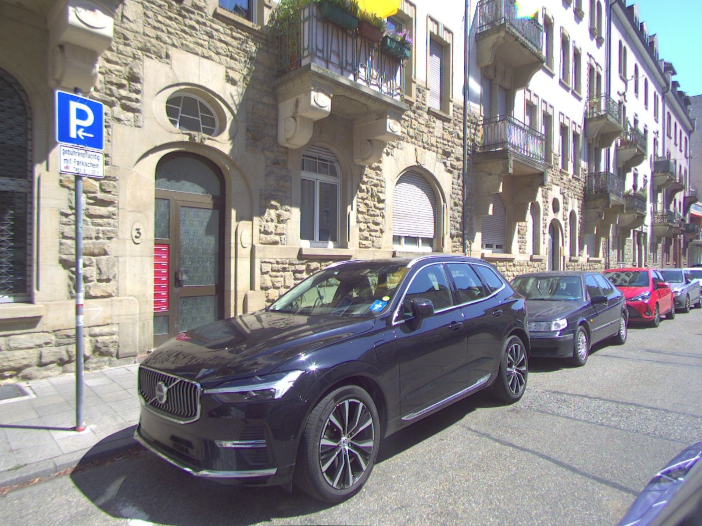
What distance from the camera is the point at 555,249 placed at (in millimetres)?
18920

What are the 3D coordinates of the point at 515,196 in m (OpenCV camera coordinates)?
(5.61, -2.21, 15.33)

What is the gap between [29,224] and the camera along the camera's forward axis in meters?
5.24

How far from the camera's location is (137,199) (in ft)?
19.7

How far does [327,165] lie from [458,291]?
564 centimetres

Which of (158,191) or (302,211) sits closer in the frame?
(158,191)

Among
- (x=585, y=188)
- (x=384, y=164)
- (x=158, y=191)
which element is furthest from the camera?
(x=585, y=188)

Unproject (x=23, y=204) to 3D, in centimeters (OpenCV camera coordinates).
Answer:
(-403, -69, 509)

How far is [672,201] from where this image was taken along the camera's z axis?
38.8 meters

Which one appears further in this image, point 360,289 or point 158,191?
point 158,191

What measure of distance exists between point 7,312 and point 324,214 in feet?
19.7

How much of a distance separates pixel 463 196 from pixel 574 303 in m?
6.19

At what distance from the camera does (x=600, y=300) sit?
7563mm

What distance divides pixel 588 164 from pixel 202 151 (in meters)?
19.9

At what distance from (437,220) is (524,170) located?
15.6 feet

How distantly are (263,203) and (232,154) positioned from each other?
96cm

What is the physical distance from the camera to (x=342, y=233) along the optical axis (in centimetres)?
934

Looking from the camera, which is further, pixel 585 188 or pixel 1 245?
pixel 585 188

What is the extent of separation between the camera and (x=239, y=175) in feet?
23.8

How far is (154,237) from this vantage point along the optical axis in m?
6.18

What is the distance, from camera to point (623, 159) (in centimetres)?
2548

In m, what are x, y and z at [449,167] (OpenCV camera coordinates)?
(2.67, -2.53, 12.11)

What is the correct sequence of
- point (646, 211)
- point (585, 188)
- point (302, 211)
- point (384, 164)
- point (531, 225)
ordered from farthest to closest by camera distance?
1. point (646, 211)
2. point (585, 188)
3. point (531, 225)
4. point (384, 164)
5. point (302, 211)
